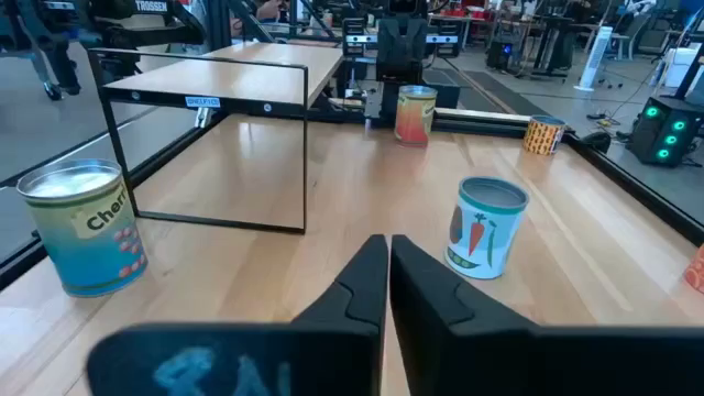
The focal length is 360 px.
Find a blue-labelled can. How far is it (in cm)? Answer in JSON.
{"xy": [492, 201], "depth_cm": 34.4}
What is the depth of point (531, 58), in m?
4.690
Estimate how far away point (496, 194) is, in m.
0.351
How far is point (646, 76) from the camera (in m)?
4.284
